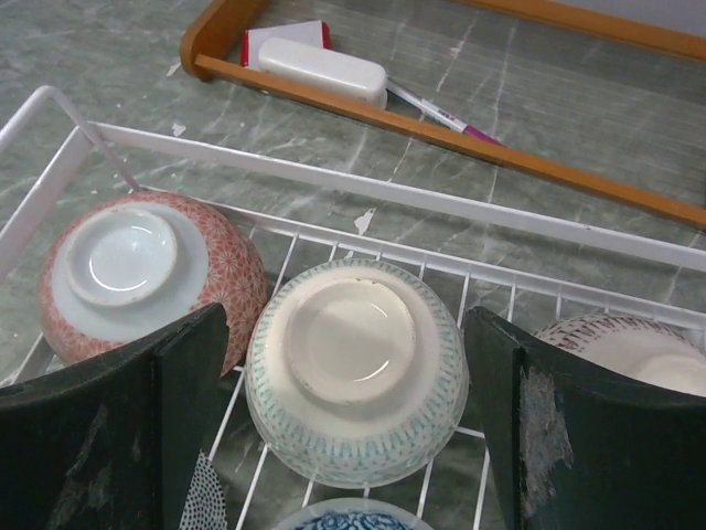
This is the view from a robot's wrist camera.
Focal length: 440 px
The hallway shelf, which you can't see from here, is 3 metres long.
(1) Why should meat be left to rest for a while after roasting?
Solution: Resting helps the meat keep its juices when it is cut.
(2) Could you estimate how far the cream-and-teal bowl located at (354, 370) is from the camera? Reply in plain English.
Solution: The z-distance from the camera to the cream-and-teal bowl located at (354, 370) is 17.1 centimeters.
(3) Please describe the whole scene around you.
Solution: Patterned bowls sit upside down in a wire rack on a grey, marble-like surface. Behind the rack is a wooden frame with a pen, a rounded white case and a white and red item near it. Your dark, scuffed gripper fingers reach in from the bottom of the view.
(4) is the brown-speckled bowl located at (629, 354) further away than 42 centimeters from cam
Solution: nope
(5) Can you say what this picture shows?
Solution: It shows several patterned bowls upside down in a wire rack, with your two dark gripper fingers in front of them.
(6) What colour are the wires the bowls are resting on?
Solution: The wires are white.
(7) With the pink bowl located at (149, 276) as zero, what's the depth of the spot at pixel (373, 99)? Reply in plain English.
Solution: Relative to the pink bowl located at (149, 276), the spot at pixel (373, 99) is further back by 13.9 centimeters.
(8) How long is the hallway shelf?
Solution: 3 metres.
